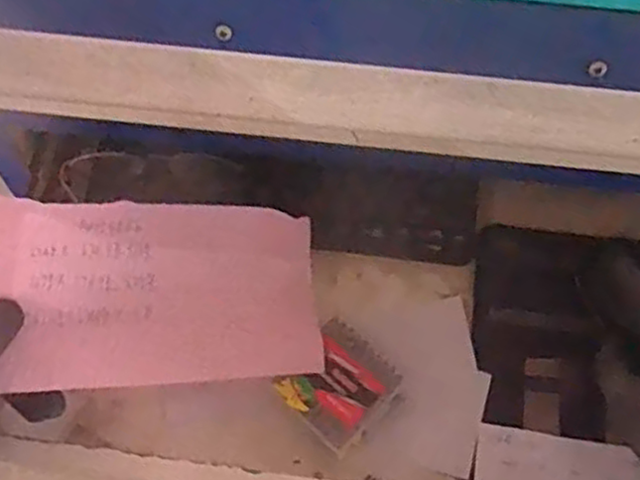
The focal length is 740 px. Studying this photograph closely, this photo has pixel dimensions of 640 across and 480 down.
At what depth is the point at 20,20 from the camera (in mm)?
356

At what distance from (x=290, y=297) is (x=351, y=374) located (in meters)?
0.064

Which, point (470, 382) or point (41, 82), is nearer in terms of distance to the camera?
point (41, 82)

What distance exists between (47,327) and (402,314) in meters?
0.231

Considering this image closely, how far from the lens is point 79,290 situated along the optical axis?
43.7 centimetres

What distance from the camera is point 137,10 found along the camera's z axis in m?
0.353

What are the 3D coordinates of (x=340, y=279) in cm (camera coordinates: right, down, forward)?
(1.5, 2.8, 52.8)

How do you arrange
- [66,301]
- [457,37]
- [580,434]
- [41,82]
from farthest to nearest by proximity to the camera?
[580,434] → [66,301] → [41,82] → [457,37]

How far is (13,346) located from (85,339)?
4.1 centimetres

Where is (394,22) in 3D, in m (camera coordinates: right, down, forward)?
(0.035, -0.102, 0.345)

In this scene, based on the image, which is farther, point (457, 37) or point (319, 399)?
point (319, 399)

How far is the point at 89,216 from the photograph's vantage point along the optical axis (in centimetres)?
42.9

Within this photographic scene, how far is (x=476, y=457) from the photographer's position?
47.1cm

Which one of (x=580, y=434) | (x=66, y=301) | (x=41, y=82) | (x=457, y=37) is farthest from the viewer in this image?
(x=580, y=434)

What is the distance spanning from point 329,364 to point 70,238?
180 millimetres

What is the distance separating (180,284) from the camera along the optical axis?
469mm

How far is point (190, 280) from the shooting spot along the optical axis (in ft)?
1.551

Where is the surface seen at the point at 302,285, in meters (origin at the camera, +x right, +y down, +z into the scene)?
(-0.012, 0.030, 0.492)

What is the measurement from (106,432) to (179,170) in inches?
7.35

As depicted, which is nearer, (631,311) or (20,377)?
(20,377)

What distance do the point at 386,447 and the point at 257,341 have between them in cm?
10.8

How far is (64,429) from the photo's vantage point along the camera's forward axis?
47.8 cm

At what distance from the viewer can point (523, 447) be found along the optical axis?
0.475 m
